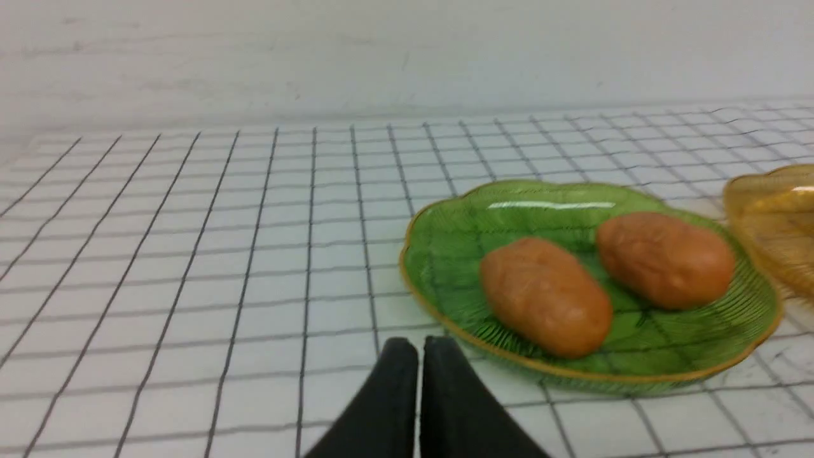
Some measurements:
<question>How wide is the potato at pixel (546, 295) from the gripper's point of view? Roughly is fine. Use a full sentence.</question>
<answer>Side to side, the width of the potato at pixel (546, 295) is about 6 cm.</answer>
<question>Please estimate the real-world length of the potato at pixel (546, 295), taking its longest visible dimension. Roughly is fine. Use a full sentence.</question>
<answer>From one end to the other, the potato at pixel (546, 295) is roughly 9 cm.</answer>
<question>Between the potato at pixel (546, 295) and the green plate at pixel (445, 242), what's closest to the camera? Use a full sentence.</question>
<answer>Measured from the camera, the closer of the potato at pixel (546, 295) and the green plate at pixel (445, 242) is the potato.</answer>
